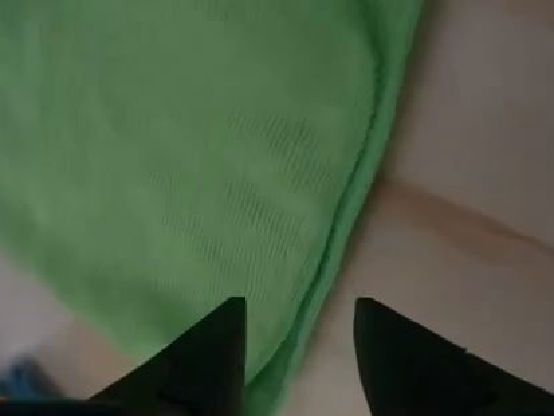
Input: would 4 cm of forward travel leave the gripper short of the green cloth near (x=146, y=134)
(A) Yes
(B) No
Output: (A) Yes
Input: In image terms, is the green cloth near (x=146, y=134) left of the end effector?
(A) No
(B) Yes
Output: (B) Yes
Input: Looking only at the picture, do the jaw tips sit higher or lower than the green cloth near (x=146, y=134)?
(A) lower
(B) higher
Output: (A) lower
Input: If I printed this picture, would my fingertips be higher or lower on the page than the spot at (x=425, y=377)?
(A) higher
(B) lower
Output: (A) higher
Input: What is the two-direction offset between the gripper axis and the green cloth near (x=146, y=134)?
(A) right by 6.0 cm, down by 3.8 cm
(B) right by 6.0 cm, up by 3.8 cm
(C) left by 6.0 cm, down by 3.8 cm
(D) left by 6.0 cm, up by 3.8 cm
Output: (D) left by 6.0 cm, up by 3.8 cm
